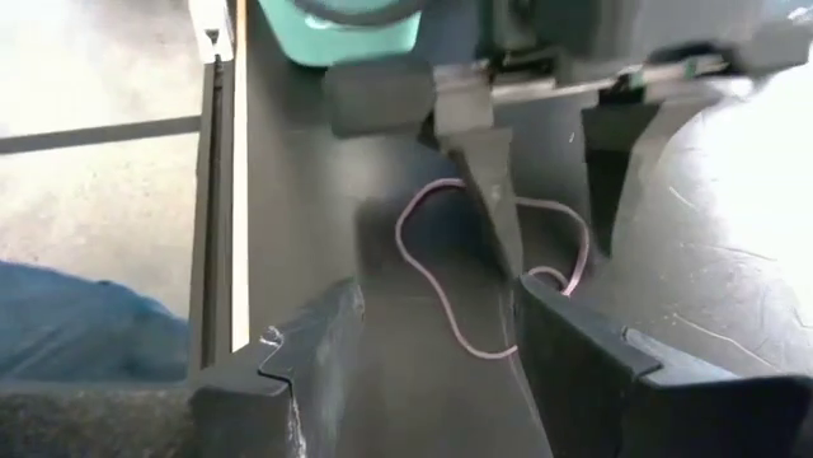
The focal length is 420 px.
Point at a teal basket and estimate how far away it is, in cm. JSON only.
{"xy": [320, 43], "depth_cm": 24.8}
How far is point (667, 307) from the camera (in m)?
0.194
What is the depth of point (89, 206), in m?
1.051
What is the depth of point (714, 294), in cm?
19.7
